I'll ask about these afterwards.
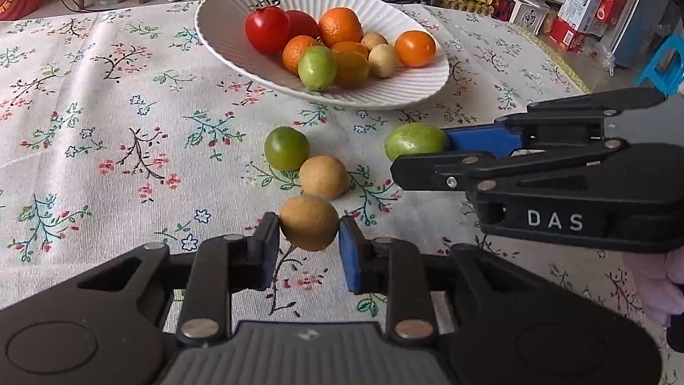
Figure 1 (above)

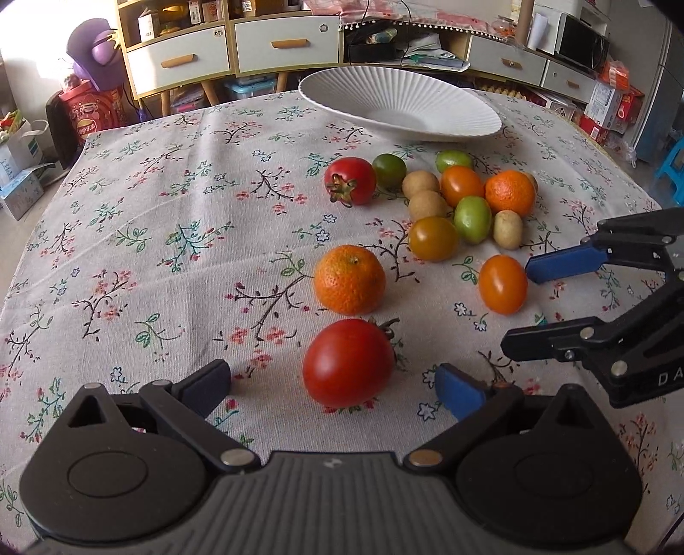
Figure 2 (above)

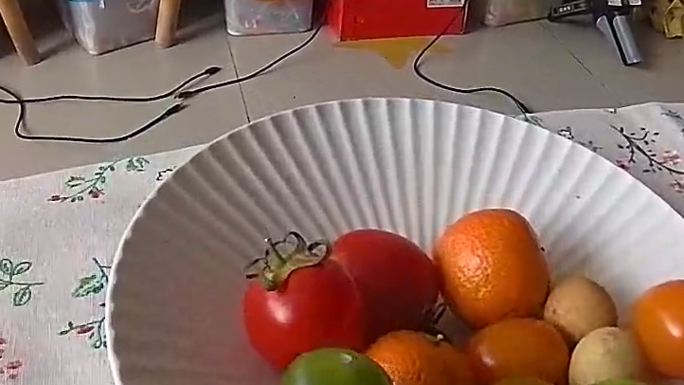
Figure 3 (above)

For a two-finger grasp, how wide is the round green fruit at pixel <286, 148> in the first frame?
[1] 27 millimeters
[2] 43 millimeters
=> 1
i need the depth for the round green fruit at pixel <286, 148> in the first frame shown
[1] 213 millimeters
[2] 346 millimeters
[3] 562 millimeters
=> 1
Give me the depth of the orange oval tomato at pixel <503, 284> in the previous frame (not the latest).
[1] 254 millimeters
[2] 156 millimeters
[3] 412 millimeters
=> 2
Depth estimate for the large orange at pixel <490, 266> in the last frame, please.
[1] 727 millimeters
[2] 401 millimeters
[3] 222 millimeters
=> 3
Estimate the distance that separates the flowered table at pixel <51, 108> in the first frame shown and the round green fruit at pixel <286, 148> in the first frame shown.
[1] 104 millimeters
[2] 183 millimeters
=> 2
